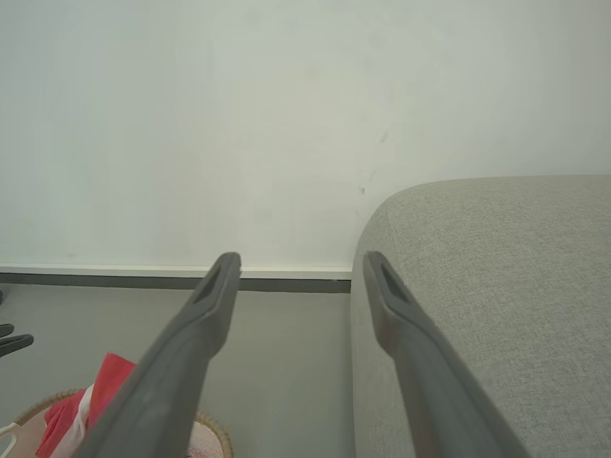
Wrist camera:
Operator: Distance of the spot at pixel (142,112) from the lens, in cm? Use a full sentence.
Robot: The spot at pixel (142,112) appears at a camera distance of 55 cm.
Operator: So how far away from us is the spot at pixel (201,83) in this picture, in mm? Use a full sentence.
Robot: Looking through the camera, the spot at pixel (201,83) is about 509 mm away.
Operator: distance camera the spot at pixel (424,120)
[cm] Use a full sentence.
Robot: The distance between the lens and the spot at pixel (424,120) is 49 cm.
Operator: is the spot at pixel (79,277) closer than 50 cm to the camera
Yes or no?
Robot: No
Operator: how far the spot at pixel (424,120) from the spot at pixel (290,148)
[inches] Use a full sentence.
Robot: From the spot at pixel (424,120) to the spot at pixel (290,148) it is 9 in.
